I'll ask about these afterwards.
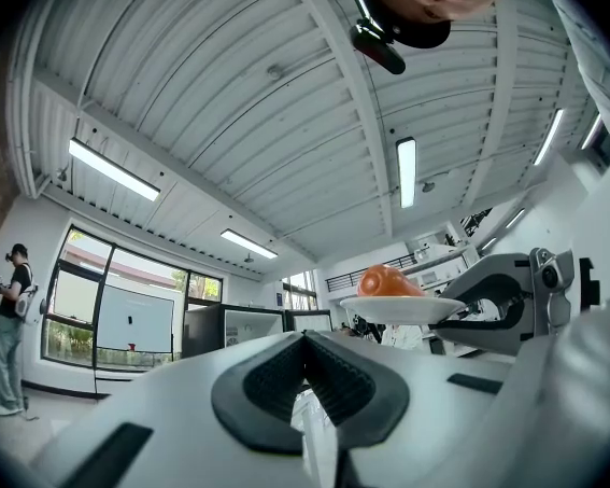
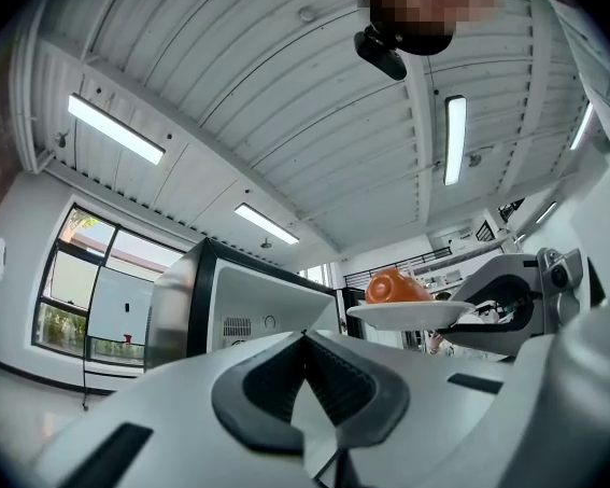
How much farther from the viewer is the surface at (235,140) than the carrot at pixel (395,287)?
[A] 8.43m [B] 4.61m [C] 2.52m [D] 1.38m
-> D
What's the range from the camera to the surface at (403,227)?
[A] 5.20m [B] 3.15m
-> B
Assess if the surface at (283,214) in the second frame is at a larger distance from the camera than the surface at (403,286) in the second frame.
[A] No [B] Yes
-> B
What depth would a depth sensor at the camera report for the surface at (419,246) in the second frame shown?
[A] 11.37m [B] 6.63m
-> B
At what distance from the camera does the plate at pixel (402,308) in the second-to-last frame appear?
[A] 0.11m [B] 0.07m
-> A
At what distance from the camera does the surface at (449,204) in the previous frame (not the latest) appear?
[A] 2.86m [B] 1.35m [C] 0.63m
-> A
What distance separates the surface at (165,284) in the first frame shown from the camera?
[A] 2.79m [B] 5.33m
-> A
